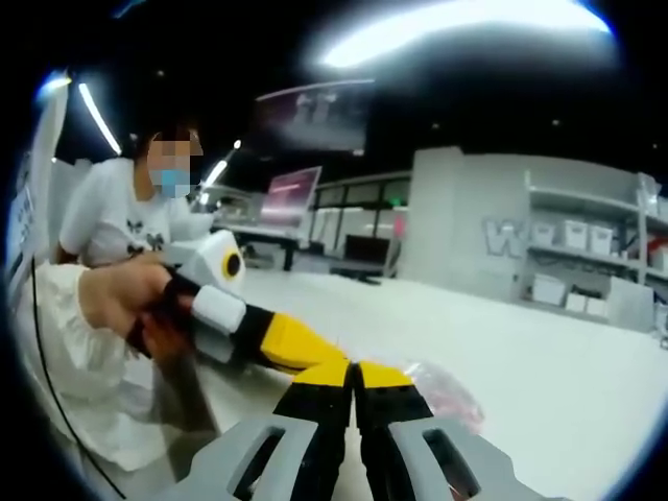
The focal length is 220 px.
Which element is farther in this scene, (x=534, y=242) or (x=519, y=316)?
(x=534, y=242)

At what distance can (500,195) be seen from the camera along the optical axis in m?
2.287

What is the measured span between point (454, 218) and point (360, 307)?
2.702 m

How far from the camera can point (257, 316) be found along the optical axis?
0.415ft

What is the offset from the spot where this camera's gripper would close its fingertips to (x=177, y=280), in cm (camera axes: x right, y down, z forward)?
(-13.7, -4.0, 0.1)

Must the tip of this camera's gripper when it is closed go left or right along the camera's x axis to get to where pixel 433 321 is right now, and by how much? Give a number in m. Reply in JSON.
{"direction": "right", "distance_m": 0.169}

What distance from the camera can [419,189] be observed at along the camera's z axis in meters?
2.974

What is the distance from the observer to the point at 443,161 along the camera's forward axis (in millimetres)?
2763

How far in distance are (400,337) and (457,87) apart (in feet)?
8.973

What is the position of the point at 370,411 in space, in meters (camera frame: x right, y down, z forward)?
(0.008, 0.056, 0.067)

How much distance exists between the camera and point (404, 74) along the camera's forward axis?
179.6cm

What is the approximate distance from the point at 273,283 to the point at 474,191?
290.6 centimetres

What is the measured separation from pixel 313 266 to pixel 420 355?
7.493 feet

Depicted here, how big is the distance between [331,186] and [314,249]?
2.602 metres

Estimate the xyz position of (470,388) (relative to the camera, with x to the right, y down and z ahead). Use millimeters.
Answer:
(122, 129, 168)

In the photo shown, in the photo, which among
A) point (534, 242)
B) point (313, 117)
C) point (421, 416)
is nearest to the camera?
point (421, 416)

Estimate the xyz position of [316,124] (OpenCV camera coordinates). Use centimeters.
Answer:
(-11.4, -50.0, 70.8)

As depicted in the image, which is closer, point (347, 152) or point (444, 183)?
point (347, 152)

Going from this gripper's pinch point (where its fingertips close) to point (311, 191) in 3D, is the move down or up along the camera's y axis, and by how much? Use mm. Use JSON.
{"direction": "up", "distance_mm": 284}

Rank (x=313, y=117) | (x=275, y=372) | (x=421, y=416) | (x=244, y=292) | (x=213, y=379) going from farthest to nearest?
(x=313, y=117) > (x=244, y=292) > (x=275, y=372) > (x=213, y=379) > (x=421, y=416)

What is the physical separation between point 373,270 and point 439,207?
126.1cm

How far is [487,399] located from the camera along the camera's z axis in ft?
0.479

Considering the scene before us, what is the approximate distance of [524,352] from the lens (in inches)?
10.27

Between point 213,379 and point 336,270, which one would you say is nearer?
point 213,379

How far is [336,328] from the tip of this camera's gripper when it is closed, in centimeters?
19.1

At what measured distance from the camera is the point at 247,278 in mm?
539

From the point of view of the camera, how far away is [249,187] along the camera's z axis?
4555 millimetres
